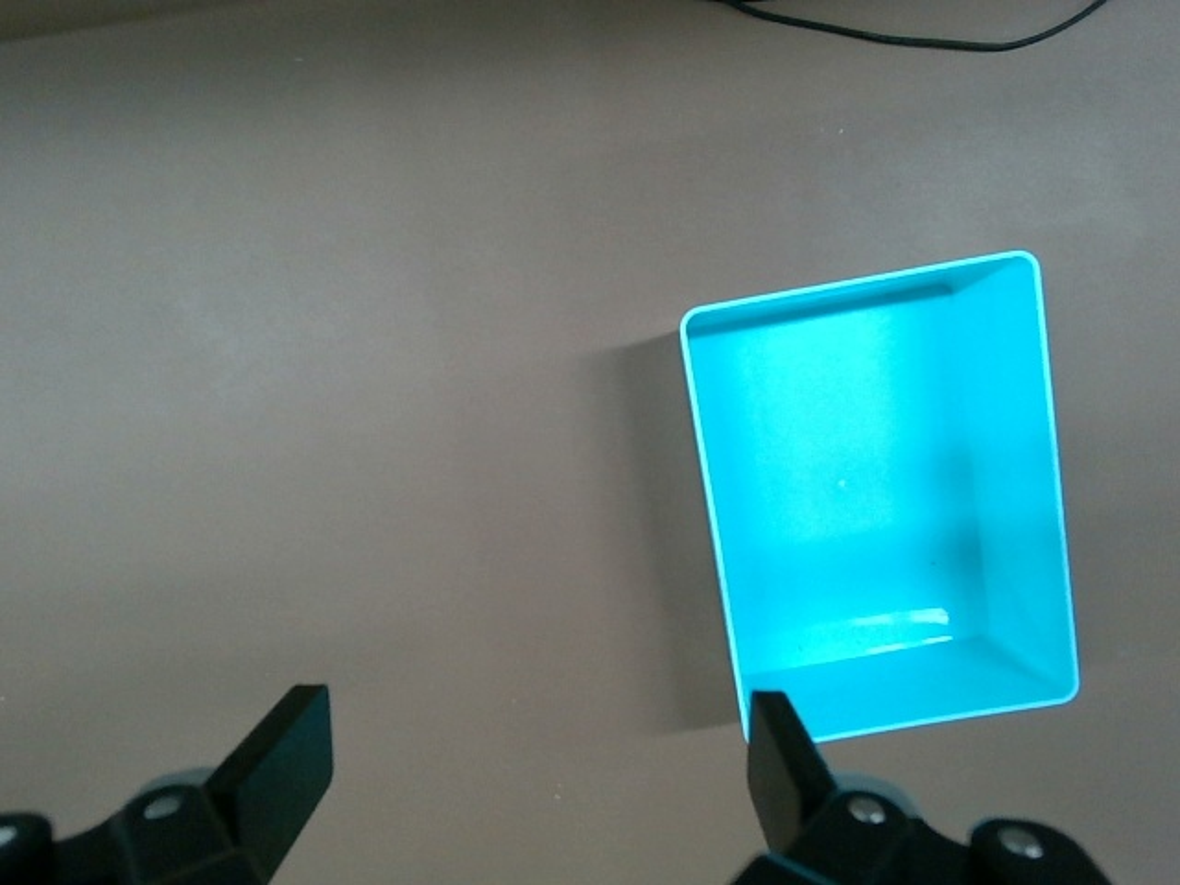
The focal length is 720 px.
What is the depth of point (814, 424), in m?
0.57
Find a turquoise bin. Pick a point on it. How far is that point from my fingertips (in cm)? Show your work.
Where the fingertips would meet: at (547, 705), depth ≈ 16.4 cm
Turquoise bin: at (874, 410), depth ≈ 57.2 cm
Forward = object depth - fingertip depth = 57.2 - 16.4 = 40.8 cm
Right of the fingertips ≈ 23.6 cm
Down from the fingertips ≈ -8.8 cm
Total distance = sqrt(forward^2 + right^2 + down^2) = sqrt(40.8^2 + 23.6^2 + (-8.8)^2) = 47.9 cm
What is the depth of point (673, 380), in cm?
57.3
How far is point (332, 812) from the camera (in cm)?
62.8
